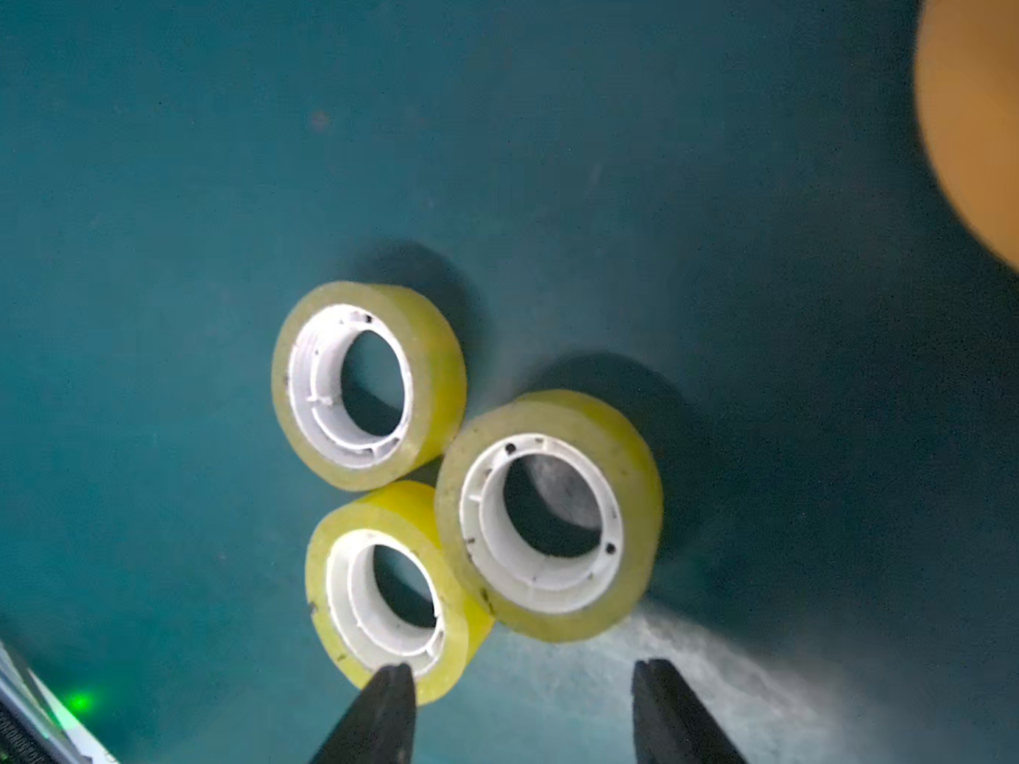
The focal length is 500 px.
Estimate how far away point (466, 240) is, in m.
0.117
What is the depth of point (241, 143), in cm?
13.6
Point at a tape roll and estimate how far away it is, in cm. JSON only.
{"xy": [559, 599], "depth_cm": 10.4}
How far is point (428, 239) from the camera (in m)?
0.120
